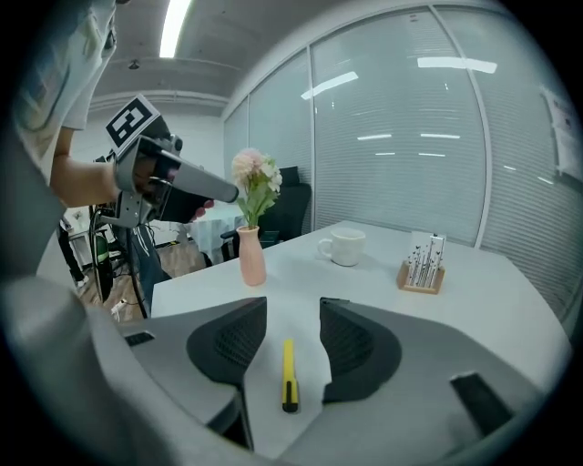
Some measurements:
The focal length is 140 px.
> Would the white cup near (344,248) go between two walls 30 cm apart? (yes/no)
Yes.
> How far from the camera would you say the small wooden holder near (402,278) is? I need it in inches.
~10.2 in.
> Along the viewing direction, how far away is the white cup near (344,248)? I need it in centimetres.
~35.2 cm.
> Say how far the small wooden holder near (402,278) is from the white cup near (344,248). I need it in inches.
~6.4 in.
